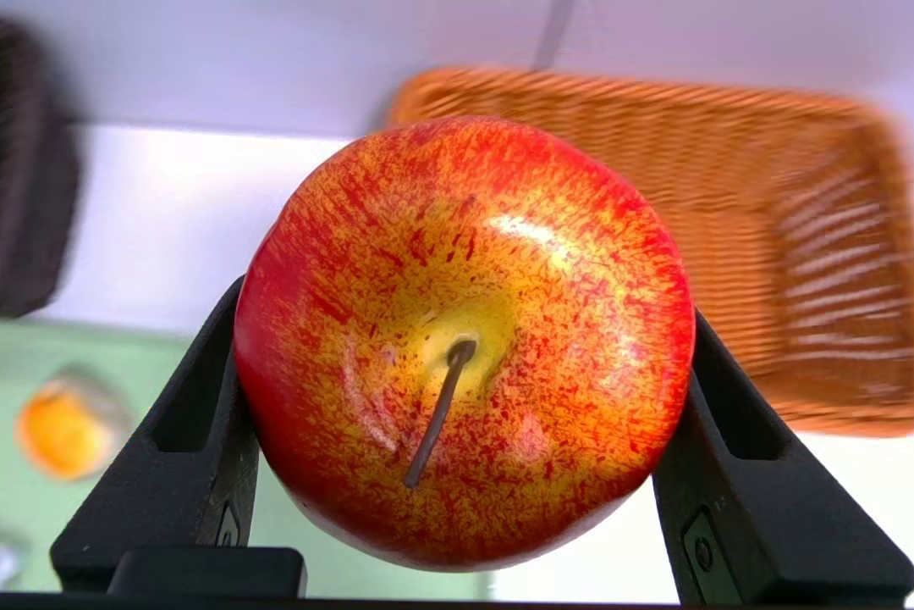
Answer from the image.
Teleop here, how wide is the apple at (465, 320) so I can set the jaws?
Width-wise, the apple at (465, 320) comes in at 2.6 inches.
